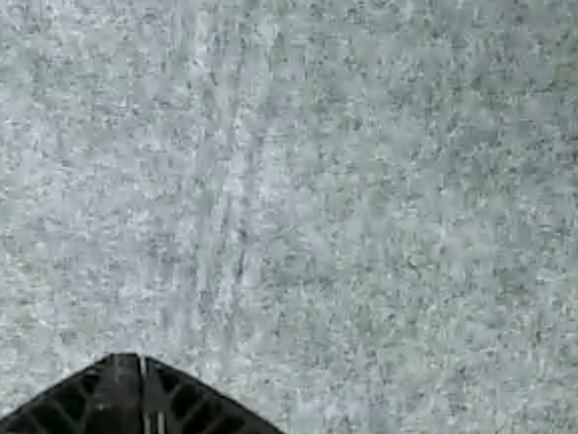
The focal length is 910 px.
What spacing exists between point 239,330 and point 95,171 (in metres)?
0.056

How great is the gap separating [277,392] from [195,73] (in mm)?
86

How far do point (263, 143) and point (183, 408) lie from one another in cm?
11.7

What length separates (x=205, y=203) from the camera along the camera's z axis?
23.2 centimetres

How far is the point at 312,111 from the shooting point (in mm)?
226

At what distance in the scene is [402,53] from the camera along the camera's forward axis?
224 millimetres

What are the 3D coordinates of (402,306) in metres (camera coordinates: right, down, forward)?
(0.029, 0.023, 0.237)

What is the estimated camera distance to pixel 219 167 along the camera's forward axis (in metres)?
0.230

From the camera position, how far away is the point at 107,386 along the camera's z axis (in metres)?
0.121

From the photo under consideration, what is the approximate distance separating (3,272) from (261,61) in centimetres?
8.8

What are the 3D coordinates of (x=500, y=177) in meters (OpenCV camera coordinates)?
(0.051, -0.009, 0.231)

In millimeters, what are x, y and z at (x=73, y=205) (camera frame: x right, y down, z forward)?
(-56, -3, 232)

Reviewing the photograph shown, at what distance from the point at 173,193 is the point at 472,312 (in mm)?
81

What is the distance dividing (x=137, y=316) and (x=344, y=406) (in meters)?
0.060

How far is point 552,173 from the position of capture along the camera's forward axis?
231mm

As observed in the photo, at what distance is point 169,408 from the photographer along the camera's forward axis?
117 millimetres

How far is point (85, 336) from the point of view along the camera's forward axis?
0.784 ft

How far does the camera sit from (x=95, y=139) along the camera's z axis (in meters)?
0.228
